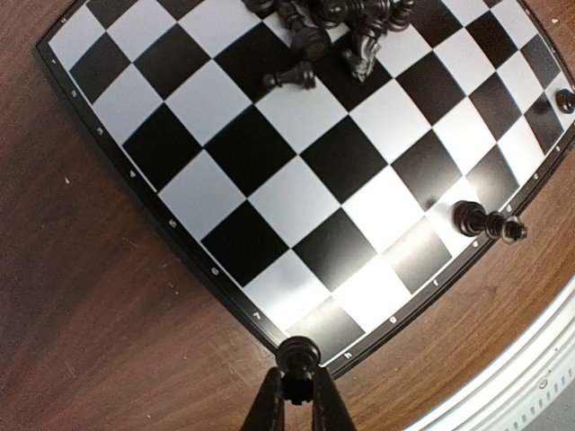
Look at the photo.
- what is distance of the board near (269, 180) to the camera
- 0.140 m
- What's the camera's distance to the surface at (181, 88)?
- 0.131 m
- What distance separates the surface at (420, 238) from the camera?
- 0.148 m
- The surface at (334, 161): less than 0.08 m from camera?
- no
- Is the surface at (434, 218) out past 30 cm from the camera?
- no
